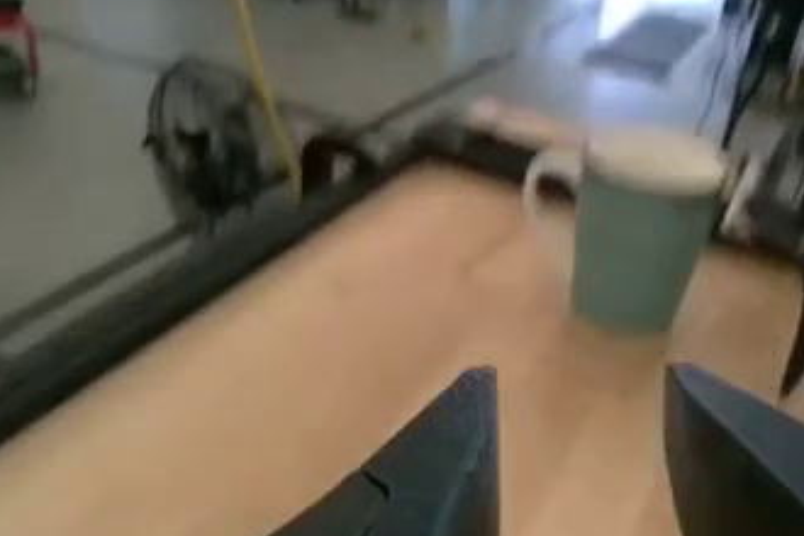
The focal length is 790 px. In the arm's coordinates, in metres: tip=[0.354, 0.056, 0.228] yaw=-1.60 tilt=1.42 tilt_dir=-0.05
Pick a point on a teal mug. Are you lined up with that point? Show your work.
Teal mug: pixel (646, 174)
Where the gripper would land if it went straight down: below the picture
Error right in the picture: about 0.092 m
Error up in the picture: about 0.366 m
Picture right, in the arm's axes = (cos(yaw), sin(yaw)) = (cos(-1.60), sin(-1.60)) = (-0.029, -1.000)
Picture up, in the arm's axes = (-sin(yaw), cos(yaw)) = (1.000, -0.029)
Move = error right * picture right + error up * picture up = 0.092 * (-0.029, -1.000) + 0.366 * (1.000, -0.029) = (0.363, -0.103) m
Target = tip + move = (0.354, 0.056) + (0.363, -0.103) = (0.717, -0.047) m
Distance to move = sqrt(0.363^2 + (-0.103)^2) = 0.377 m
Lined up (within 0.02 m)? 0.377 >= 0.02, so no
